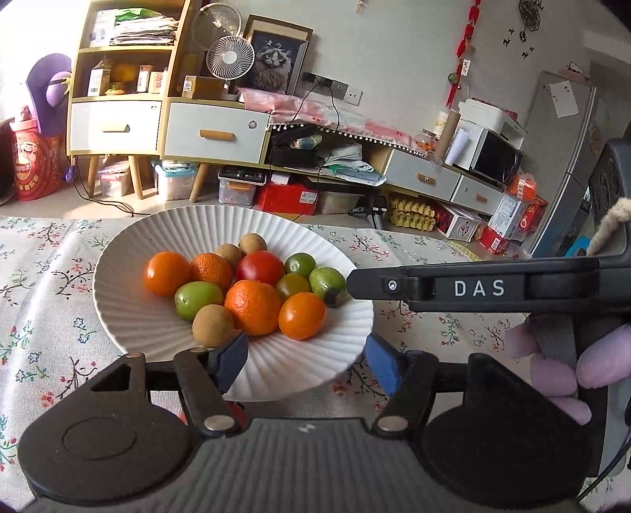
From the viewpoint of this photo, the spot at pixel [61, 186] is 0.889 meters away.
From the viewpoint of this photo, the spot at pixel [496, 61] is 1.180 meters away.
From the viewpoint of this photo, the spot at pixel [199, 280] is 0.201 meters away.
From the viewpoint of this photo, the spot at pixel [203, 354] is 0.102 meters away.
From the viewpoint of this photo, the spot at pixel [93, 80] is 0.640 meters away.
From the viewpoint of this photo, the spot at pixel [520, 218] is 1.485 meters away.
